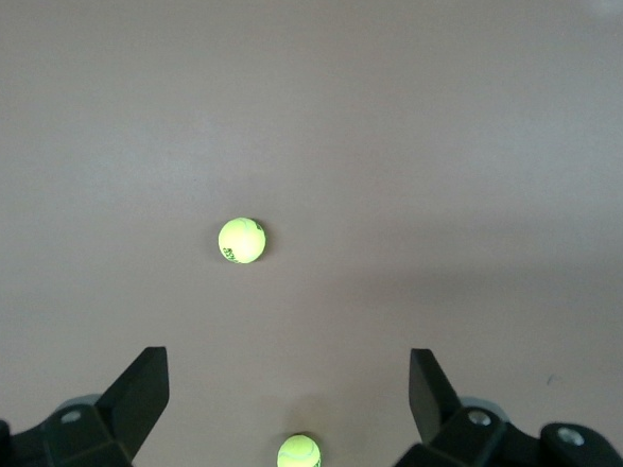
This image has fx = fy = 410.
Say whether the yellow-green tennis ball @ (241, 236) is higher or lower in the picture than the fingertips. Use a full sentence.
The yellow-green tennis ball @ (241, 236) is higher in the picture.
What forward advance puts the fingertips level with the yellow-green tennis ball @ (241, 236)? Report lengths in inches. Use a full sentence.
The axial distance from the jaws to the yellow-green tennis ball @ (241, 236) is 16.9 inches.
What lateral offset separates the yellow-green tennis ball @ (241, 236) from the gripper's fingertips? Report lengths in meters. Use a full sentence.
Taken left-right from the claw, the yellow-green tennis ball @ (241, 236) is located 0.095 meters to the left.
